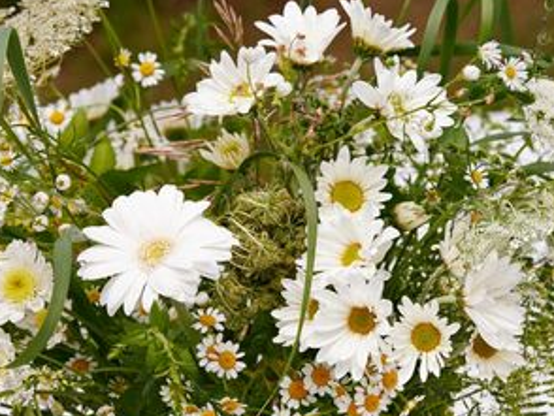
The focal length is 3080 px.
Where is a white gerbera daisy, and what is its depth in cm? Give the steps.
Location: (153, 249)
Opposite edges: (80, 272), (228, 230)
Span in the image = sqrt((228 - 80)^2 + (272 - 230)^2) = 154 px
Real span: about 7.9 cm
Distance from the camera = focal length * real span / span in the image = 3080 * 7.9 / 154 = 158.0 cm
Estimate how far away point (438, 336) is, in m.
1.608
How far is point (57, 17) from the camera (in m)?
1.707
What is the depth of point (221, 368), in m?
1.611
